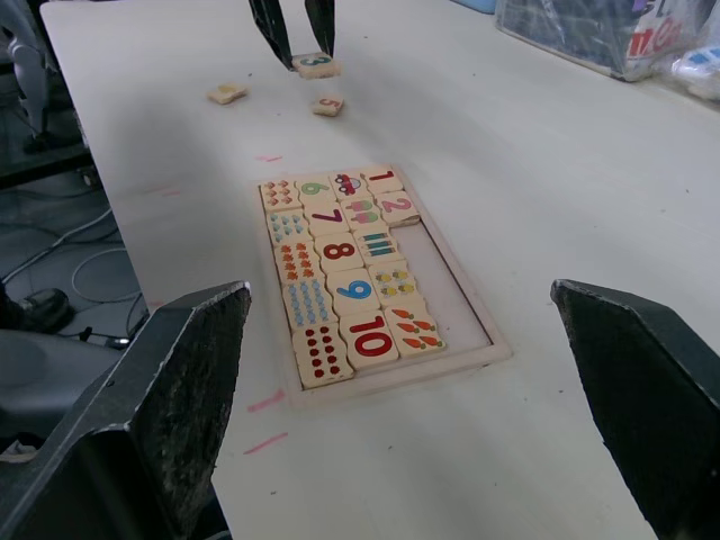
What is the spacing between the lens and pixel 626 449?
7.5 centimetres

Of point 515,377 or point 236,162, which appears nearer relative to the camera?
point 515,377

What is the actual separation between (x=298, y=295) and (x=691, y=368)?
0.742 ft

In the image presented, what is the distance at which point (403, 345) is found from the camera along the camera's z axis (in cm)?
24.9

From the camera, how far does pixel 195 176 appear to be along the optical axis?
36.1 cm

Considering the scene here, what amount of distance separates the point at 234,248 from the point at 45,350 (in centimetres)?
23.4

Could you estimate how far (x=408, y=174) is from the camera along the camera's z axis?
1.221 feet

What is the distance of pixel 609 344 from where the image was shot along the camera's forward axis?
0.081m

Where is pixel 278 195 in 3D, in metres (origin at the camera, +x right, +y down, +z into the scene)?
(-0.063, -0.056, 0.340)

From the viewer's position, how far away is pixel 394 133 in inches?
16.54

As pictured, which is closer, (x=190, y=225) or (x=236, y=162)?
(x=190, y=225)

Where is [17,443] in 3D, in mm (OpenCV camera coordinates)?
(-263, 135, 332)

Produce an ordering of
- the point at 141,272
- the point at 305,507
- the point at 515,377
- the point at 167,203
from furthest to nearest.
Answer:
the point at 167,203 → the point at 141,272 → the point at 515,377 → the point at 305,507

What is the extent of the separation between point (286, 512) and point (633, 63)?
1.973ft

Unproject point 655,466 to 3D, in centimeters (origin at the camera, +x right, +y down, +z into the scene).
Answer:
(4.7, 3.1, 6.8)

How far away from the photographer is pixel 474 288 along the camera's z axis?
28.4 centimetres

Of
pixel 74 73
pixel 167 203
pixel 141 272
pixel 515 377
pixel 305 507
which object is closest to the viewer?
pixel 305 507

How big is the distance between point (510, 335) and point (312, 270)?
12.9 cm

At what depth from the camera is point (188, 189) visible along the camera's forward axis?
0.347 metres

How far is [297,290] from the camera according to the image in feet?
0.900

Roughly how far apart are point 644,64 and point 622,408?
595 mm

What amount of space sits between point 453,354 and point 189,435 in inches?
7.81
